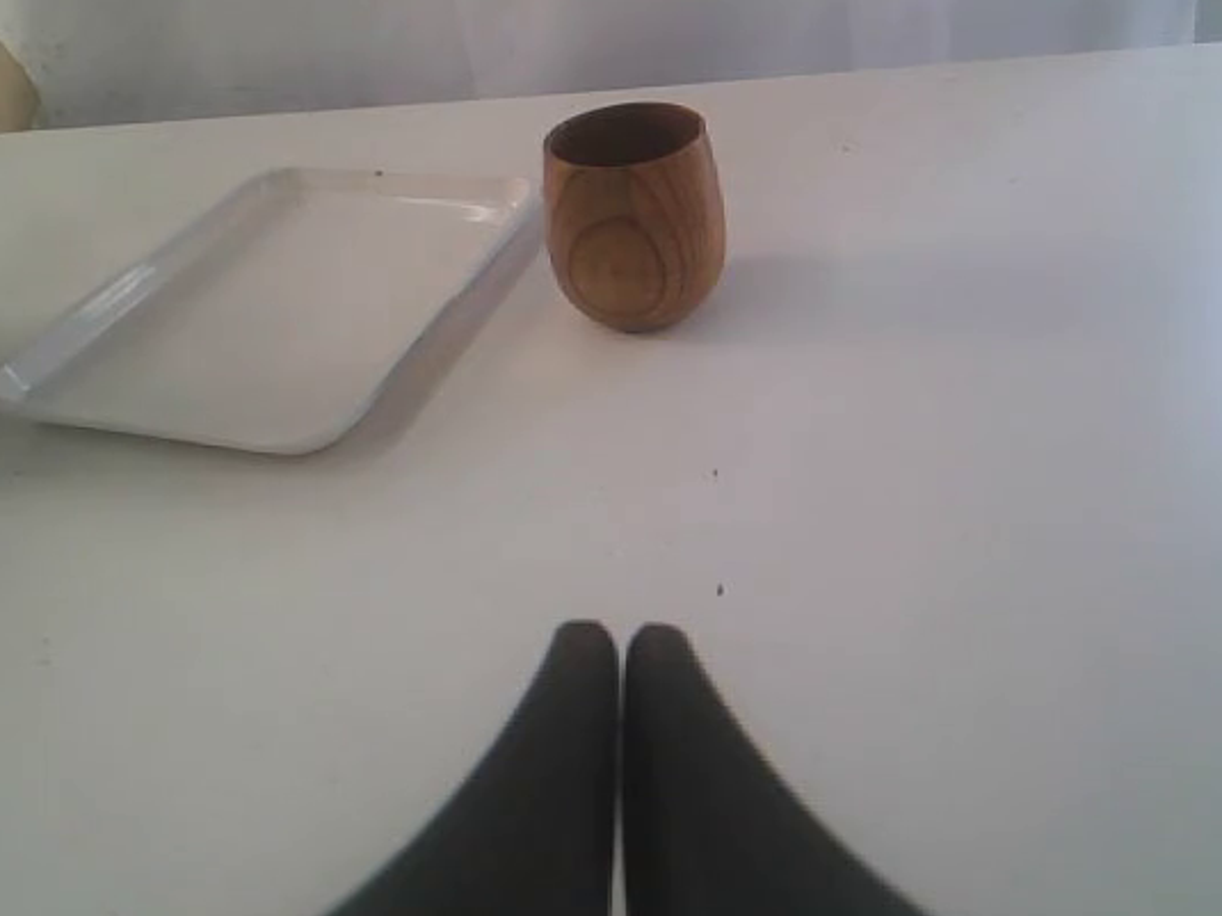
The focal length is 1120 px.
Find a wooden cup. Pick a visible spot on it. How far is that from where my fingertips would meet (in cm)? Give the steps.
Where the fingertips would meet: at (619, 750), depth ≈ 12.0 cm
Wooden cup: at (633, 218), depth ≈ 44.3 cm
Ahead = object depth - fingertip depth = 44.3 - 12.0 = 32.3 cm
Right of the fingertips ≈ 1.0 cm
Down from the fingertips ≈ -11.8 cm
Straight-line distance = √(ahead² + right² + down²) = √(32.3² + 1.0² + (-11.8)²) = 34.4 cm
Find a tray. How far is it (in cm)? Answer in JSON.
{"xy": [266, 316], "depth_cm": 53.8}
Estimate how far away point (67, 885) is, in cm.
29.5
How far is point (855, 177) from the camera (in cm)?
57.7
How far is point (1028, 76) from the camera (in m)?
0.652
